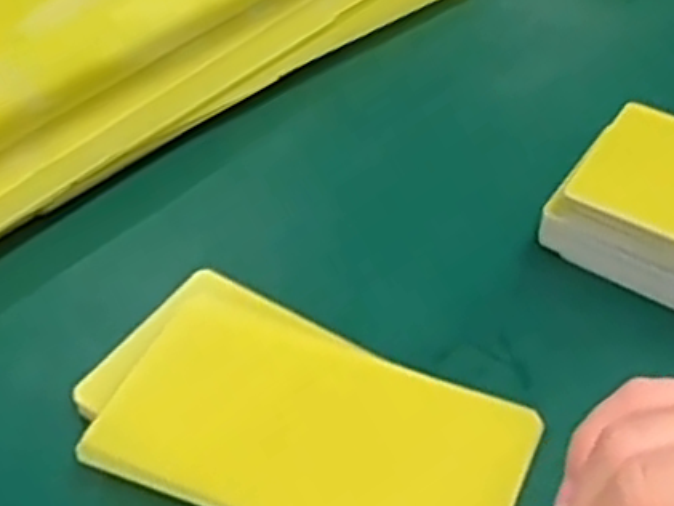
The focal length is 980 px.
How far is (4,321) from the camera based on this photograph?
15.51 inches

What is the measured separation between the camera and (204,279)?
1.248 feet

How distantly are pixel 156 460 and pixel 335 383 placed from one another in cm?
6.2

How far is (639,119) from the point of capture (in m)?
0.39

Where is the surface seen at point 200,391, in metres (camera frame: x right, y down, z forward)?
(-0.044, 0.046, 0.343)

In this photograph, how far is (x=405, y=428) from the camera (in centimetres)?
32.9

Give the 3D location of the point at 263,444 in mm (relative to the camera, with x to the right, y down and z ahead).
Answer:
(-22, 61, 329)

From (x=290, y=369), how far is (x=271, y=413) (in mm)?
18

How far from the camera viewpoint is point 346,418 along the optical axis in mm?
332

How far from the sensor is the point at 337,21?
1.584ft

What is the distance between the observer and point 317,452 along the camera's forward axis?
1.068 ft

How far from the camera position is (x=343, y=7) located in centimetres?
48.6

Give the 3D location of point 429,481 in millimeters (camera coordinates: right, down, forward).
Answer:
(30, 71, 316)

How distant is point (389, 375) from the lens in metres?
0.34
